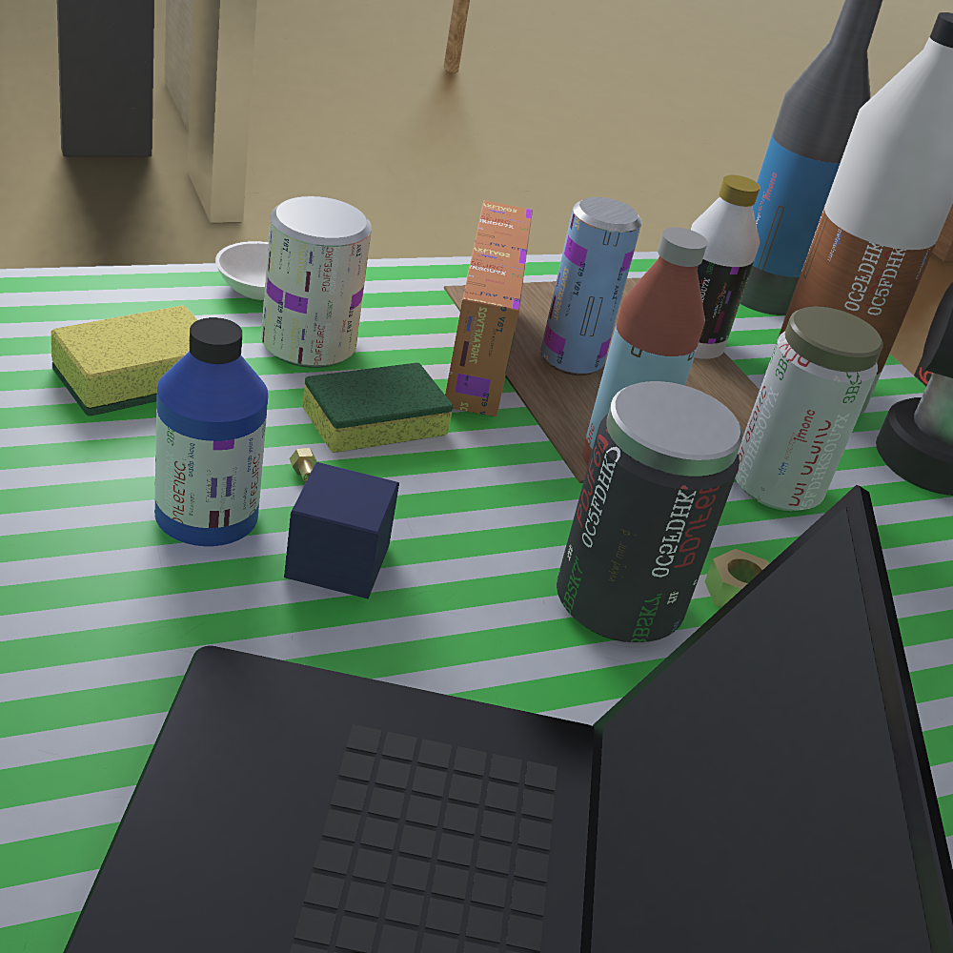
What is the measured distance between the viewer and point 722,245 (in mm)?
1011

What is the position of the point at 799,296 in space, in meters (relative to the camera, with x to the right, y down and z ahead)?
(0.257, -0.143, 1.009)

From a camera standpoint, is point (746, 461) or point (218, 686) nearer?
point (218, 686)

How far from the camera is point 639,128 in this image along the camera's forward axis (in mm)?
3341

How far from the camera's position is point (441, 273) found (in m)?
1.12

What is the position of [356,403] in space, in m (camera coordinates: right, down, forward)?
(-0.084, -0.051, 0.888)

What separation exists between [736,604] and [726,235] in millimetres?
462

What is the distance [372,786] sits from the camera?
2.107ft

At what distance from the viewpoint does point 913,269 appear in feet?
3.14

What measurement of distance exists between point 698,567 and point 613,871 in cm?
21.5

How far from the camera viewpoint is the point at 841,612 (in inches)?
21.45

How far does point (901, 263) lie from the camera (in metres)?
0.95

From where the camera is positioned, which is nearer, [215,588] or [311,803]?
[311,803]

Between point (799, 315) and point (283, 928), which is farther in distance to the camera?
point (799, 315)

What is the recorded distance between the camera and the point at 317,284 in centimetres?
91.8

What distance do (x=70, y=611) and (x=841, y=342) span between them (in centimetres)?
51.6

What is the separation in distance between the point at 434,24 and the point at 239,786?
3.46 meters
